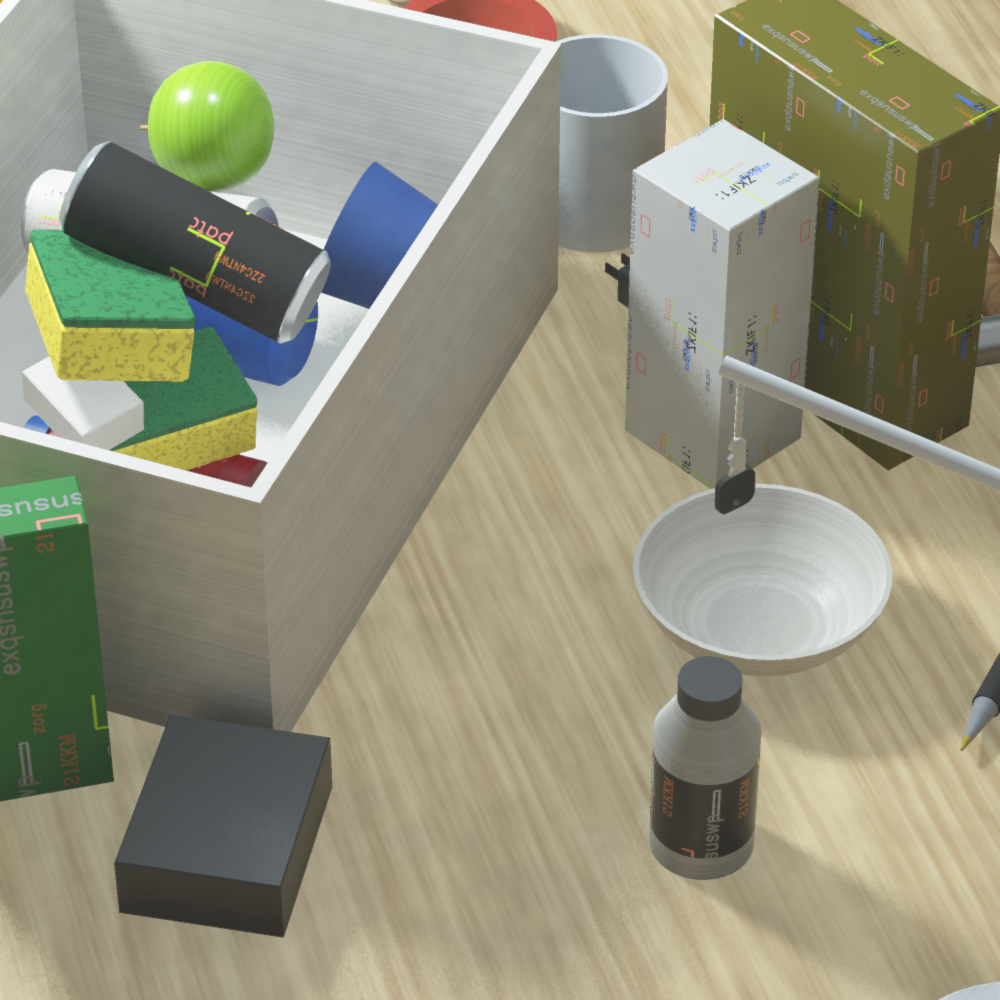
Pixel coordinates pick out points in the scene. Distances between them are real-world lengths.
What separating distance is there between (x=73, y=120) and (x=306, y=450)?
44.9cm

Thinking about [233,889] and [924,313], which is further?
[924,313]

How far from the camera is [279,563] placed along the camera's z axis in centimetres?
174.4

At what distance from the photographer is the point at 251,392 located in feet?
6.204

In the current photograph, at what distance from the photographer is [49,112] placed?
2079 millimetres

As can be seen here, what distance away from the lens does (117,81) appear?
2100 millimetres

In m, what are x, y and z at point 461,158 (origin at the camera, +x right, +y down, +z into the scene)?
(-0.022, -0.191, 2.042)

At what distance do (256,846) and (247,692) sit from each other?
0.321ft

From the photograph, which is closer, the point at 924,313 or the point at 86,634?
the point at 86,634

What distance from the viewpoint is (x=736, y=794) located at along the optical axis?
1.715 m

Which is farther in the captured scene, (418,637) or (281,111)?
(281,111)

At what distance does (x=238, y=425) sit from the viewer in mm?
1894

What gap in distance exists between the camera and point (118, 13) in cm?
206.7

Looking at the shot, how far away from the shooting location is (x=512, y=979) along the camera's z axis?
5.585 ft

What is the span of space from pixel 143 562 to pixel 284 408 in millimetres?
270

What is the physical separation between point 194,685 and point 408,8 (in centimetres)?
61.5

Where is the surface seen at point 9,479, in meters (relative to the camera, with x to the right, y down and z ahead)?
(-0.235, -0.010, 1.751)
